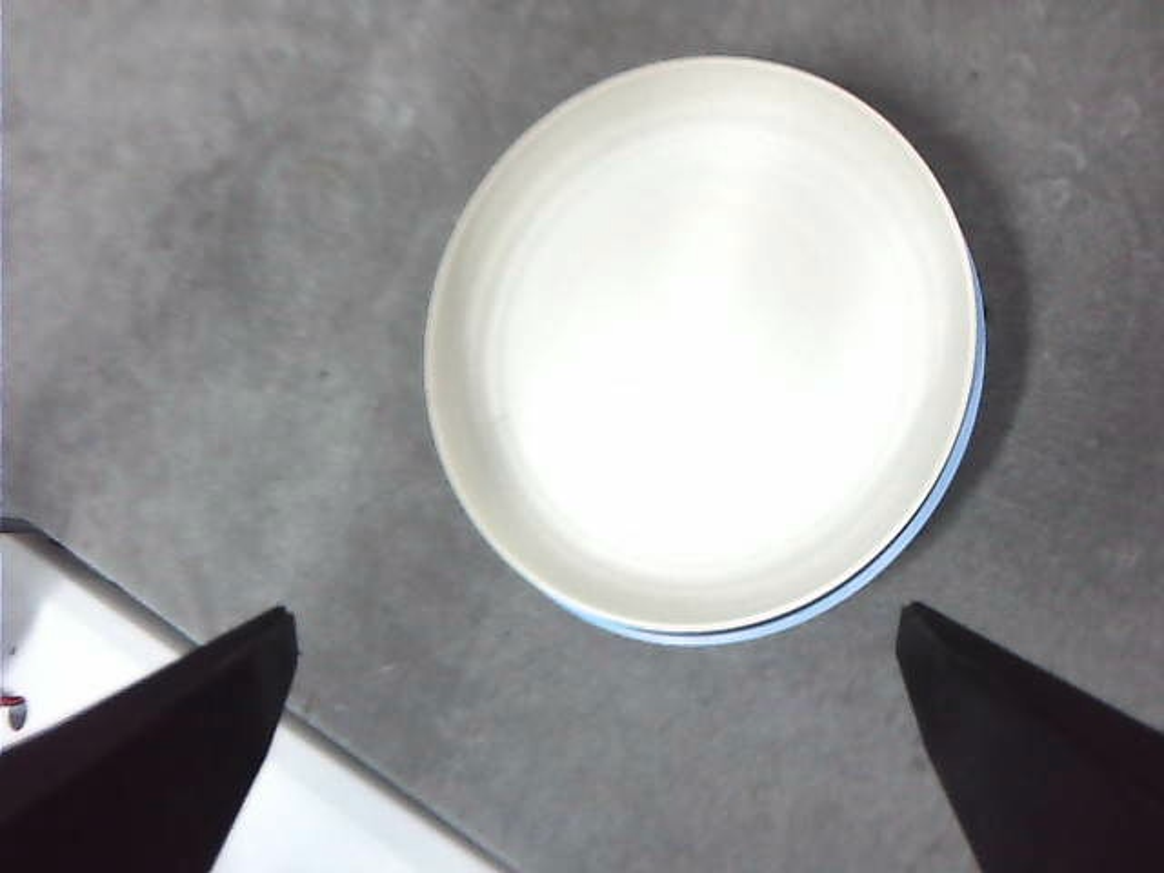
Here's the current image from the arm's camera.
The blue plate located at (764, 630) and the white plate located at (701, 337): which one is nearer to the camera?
The blue plate.
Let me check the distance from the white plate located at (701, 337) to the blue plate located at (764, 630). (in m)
0.114 meters.
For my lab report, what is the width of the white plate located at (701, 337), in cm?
20.5 centimeters.
